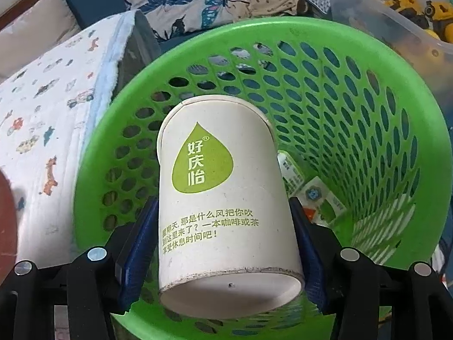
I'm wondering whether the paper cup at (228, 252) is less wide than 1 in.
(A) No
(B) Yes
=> A
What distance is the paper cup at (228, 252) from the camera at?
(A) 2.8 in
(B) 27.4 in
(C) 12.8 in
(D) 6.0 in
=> A
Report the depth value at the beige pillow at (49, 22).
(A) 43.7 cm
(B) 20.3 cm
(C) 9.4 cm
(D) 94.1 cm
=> D
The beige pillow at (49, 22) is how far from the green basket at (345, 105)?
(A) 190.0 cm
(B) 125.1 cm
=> B
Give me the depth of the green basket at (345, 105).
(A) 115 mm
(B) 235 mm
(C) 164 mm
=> B
